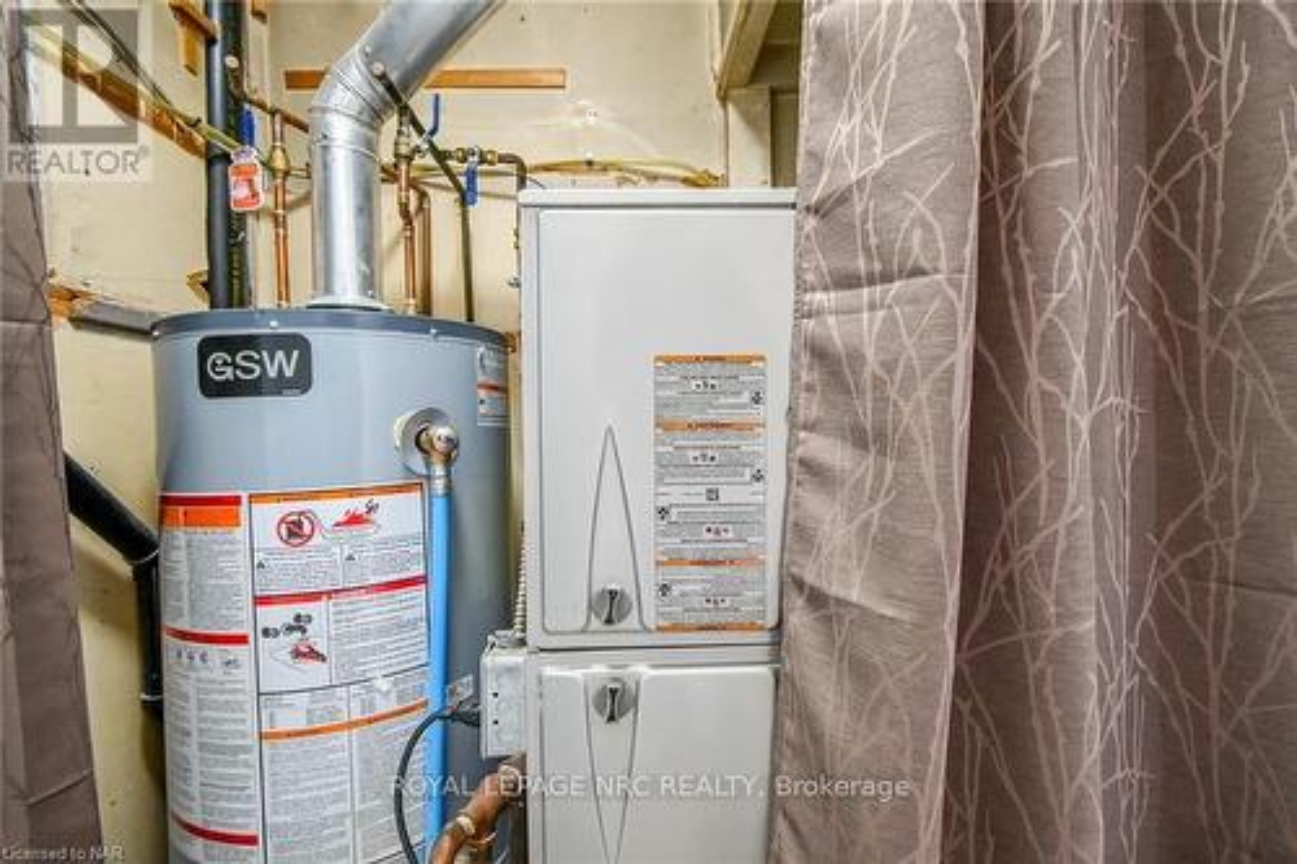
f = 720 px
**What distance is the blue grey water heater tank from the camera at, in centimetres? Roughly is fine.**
100 centimeters.

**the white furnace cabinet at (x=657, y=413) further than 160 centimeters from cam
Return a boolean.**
False

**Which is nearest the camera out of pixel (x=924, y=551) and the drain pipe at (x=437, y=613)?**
Pixel (x=924, y=551).

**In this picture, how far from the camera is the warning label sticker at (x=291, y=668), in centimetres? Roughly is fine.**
100 centimeters.

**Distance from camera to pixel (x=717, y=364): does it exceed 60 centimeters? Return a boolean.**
True

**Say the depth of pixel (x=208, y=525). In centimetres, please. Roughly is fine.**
101 centimeters.

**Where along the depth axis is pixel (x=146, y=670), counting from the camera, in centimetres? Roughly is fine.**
128 centimeters.

